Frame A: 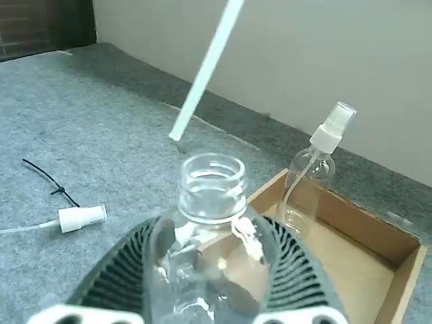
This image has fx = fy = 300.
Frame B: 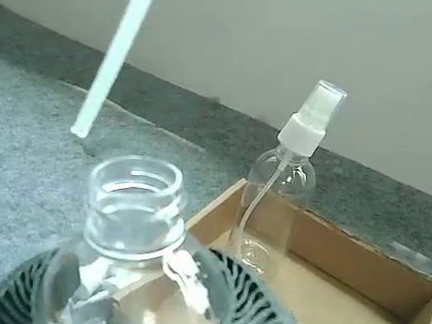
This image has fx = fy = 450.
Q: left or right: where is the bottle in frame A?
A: Right
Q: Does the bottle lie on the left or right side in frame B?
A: Right
